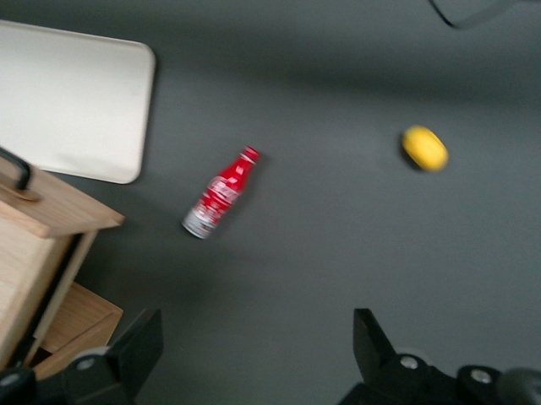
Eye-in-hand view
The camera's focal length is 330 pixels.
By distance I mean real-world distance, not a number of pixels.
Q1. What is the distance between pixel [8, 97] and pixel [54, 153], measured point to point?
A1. About 139 mm, straight-line.

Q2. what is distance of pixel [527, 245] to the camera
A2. 619 mm or so.

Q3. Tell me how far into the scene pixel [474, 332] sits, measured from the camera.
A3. I'd say 638 mm.

